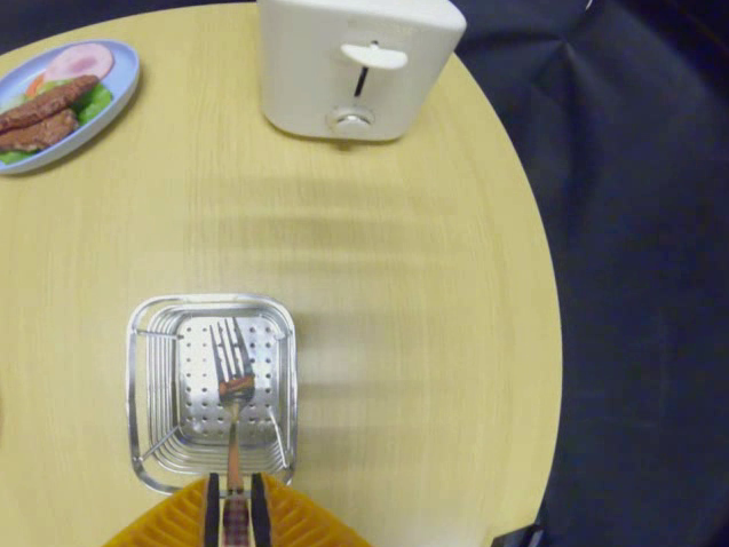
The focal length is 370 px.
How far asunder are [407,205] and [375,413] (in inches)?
7.41

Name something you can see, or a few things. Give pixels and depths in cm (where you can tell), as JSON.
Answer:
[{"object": "wire cutlery holder", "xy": [149, 385]}, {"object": "wooden table", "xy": [375, 282], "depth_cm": 27.9}, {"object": "fork", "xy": [235, 425]}, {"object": "white toaster", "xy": [347, 47]}, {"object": "blue plate", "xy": [118, 93], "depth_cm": 24.8}]

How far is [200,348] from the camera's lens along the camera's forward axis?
221mm

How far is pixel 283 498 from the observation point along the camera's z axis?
105mm

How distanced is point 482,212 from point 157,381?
0.307 meters

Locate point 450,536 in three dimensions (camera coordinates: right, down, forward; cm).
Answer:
(10.6, 25.9, 24.9)

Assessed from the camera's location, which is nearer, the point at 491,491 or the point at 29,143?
the point at 29,143

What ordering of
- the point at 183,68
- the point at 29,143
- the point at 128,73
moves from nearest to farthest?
1. the point at 29,143
2. the point at 128,73
3. the point at 183,68

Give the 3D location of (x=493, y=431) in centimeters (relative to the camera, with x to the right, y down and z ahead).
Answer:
(12.4, 14.7, 28.1)

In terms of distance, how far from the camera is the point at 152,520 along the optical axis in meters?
0.075

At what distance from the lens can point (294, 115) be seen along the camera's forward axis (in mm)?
253

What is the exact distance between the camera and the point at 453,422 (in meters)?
0.273

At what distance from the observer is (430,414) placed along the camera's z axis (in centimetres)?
26.9

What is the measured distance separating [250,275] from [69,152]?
214 mm

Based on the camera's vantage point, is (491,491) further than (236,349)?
Yes

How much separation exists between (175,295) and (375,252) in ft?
0.494

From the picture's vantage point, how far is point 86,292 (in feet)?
0.709

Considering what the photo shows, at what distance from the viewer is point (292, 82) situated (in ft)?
0.707
